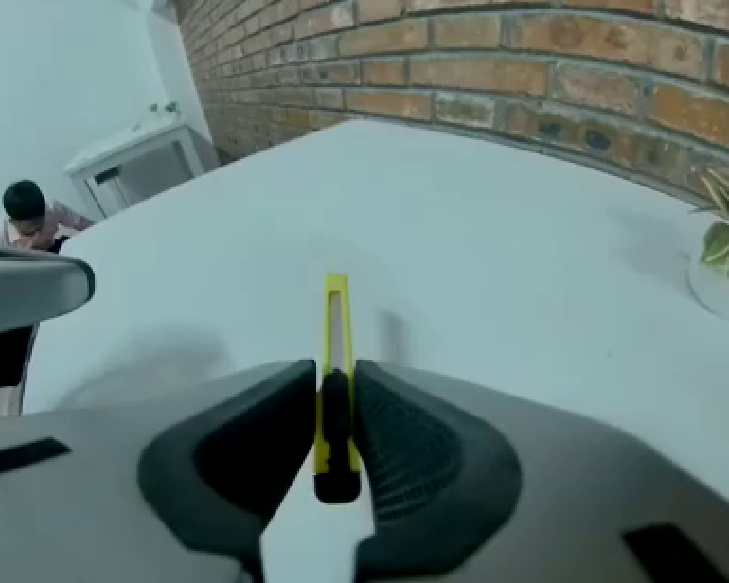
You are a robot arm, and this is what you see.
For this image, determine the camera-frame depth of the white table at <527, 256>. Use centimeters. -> It's about 21.5 cm away.
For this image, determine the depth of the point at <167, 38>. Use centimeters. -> It's about 107.5 cm away.
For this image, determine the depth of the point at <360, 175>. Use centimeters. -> It's about 34.7 cm away.
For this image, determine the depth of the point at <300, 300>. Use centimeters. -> It's about 21.4 cm away.
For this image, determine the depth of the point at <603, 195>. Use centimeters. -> It's about 25.2 cm away.
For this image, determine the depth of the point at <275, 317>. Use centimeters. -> It's about 20.5 cm away.
